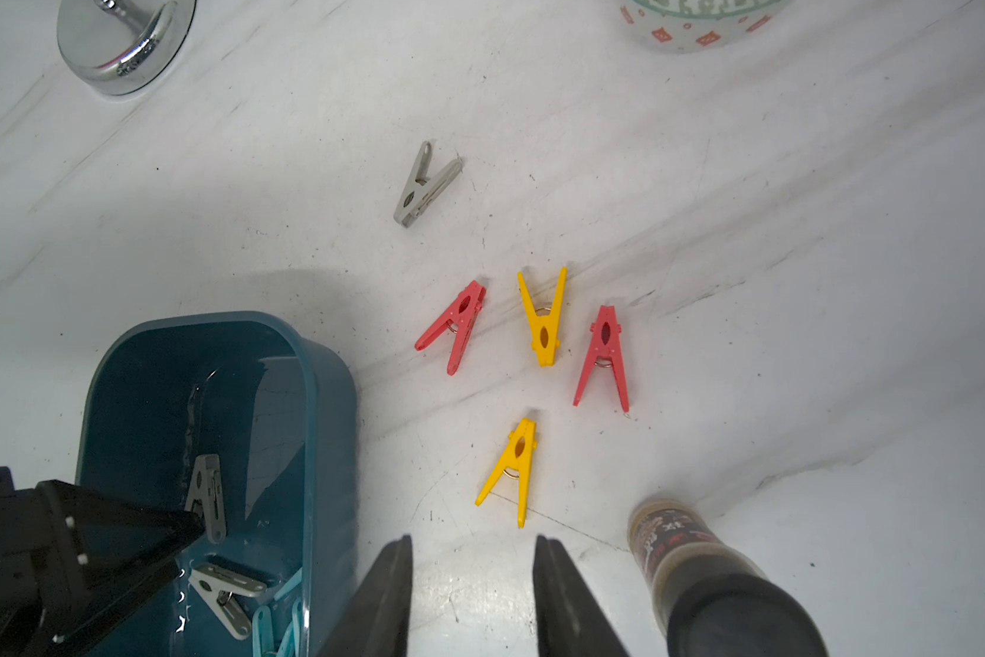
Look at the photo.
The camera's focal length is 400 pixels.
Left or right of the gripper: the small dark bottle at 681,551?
right
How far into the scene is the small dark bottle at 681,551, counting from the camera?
14.7 centimeters
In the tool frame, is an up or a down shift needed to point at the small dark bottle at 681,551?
down
